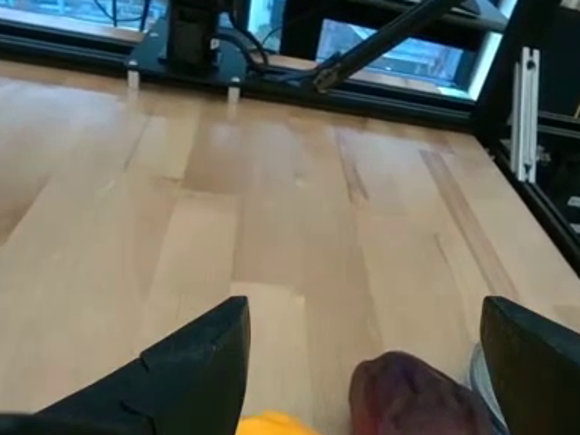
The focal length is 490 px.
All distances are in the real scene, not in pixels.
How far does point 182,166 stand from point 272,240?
12.2cm

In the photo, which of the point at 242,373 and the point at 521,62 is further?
the point at 521,62

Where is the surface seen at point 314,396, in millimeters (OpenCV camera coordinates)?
(15, 103, 277)

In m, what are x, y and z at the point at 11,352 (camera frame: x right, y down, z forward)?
(-0.146, 0.071, 0.260)

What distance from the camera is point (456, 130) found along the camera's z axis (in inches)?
24.92

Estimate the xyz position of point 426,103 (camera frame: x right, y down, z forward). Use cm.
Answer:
(17.9, -14.9, 63.4)

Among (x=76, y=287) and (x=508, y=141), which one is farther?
(x=508, y=141)

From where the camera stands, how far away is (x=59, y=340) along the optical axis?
273 millimetres

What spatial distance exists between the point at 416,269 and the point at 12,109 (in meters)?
0.392

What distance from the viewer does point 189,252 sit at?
0.356 meters

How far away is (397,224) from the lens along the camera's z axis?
434 mm

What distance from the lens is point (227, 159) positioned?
47.2 cm

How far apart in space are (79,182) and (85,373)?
184 mm

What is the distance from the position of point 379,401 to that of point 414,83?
1.729 feet

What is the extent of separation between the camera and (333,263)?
1.236ft

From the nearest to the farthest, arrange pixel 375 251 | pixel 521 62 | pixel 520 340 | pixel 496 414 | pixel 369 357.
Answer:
pixel 520 340 → pixel 496 414 → pixel 369 357 → pixel 375 251 → pixel 521 62

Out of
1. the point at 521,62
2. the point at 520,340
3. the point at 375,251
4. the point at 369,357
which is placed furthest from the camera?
the point at 521,62

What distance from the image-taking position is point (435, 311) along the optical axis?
350 mm

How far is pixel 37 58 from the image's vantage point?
1.816 ft

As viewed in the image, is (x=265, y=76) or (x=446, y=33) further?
(x=446, y=33)

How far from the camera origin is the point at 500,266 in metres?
0.407

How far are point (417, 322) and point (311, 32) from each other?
69.6cm

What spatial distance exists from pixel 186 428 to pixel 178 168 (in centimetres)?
39.0
